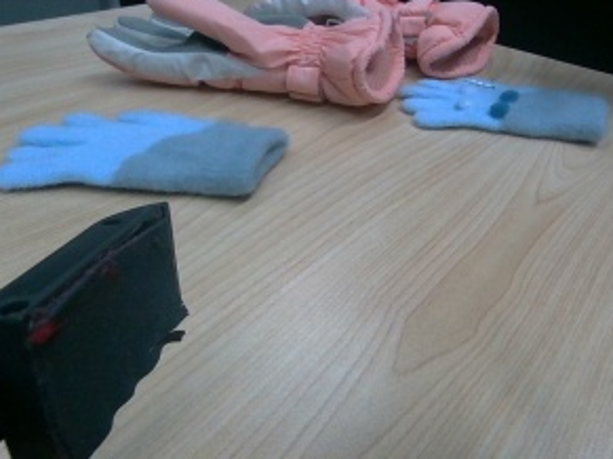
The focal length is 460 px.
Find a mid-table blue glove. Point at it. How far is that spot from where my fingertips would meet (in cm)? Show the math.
Where the fingertips would meet: pixel (397, 237), depth ~ 11.4 cm
Mid-table blue glove: pixel (142, 152), depth ~ 22.7 cm
Ahead = object depth - fingertip depth = 22.7 - 11.4 = 11.3 cm
Right of the fingertips ~ -11.7 cm
Down from the fingertips ~ -3.4 cm
Straight-line distance = sqrt(ahead**2 + right**2 + down**2) = sqrt(11.3**2 + (-11.7)**2 + (-3.4)**2) = 16.6 cm
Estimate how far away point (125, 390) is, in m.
0.072
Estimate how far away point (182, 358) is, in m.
0.147
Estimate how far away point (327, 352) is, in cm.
15.2
